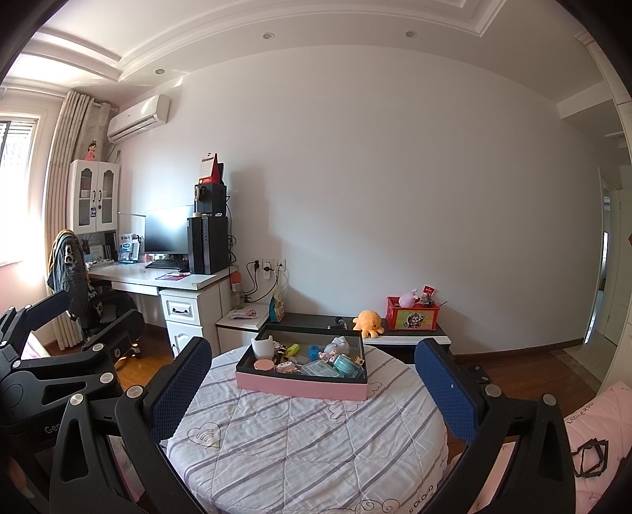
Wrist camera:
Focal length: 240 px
Operator: Which is more close to camera, the striped quilted cover at pixel (300, 443) or the orange plush at pixel (367, 321)?
Robot: The striped quilted cover
Operator: What depth does the camera see the spot at (353, 218) at, in meters?
Robot: 1.60 meters
Operator: Tell me how far it is between the grey figurine at pixel (338, 346) and the low dark cabinet at pixel (395, 336). Report lengths in meters.
Robot: 0.93 meters
Operator: How far off is the red toy box at pixel (413, 314) from whoever took this picture, in meters?
Robot: 1.44 meters
Operator: Which is closer: the grey figurine at pixel (338, 346), the spot at (183, 126)?
Robot: The grey figurine at pixel (338, 346)
Operator: Let me know the depth of the low dark cabinet at pixel (395, 336). Report lengths in meters.
Robot: 1.39 meters
Operator: Which of the two, the spot at (368, 159) or the white cat-eared cup at pixel (263, 347), is further from the camera?
Robot: The spot at (368, 159)
Operator: Estimate depth: the white desk at pixel (158, 279). Report lengths in meters.
Robot: 1.31 meters
